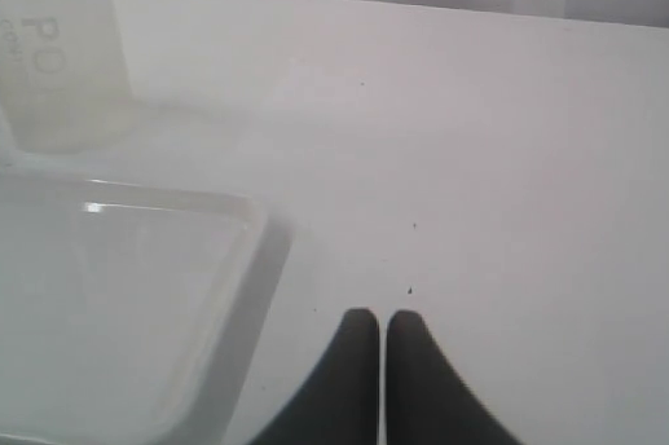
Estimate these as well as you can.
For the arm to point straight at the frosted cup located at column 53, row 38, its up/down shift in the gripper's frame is 2.8 cm up.
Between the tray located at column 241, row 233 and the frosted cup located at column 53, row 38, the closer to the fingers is the tray.
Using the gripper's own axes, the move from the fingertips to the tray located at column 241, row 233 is 8.0 cm left, 7.9 cm down and 25.7 cm forward.
